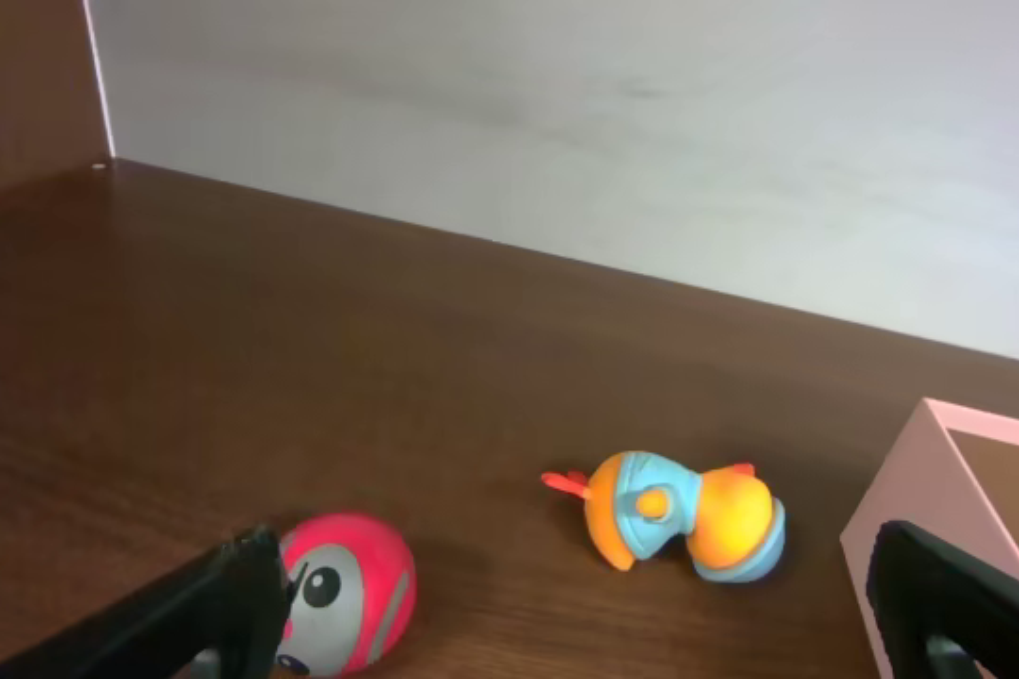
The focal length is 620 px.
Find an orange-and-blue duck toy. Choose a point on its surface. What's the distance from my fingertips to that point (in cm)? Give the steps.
Where the fingertips would meet: pixel (578, 557), depth ~ 9.5 cm
Orange-and-blue duck toy: pixel (651, 500), depth ~ 28.2 cm
Forward = object depth - fingertip depth = 28.2 - 9.5 = 18.7 cm
Right of the fingertips ~ 3.2 cm
Down from the fingertips ~ 4.0 cm
Straight-line distance = sqrt(forward**2 + right**2 + down**2) = sqrt(18.7**2 + 3.2**2 + 4.0**2) = 19.4 cm
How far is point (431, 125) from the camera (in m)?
0.580
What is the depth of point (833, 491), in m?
0.386
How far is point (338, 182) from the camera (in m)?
0.619
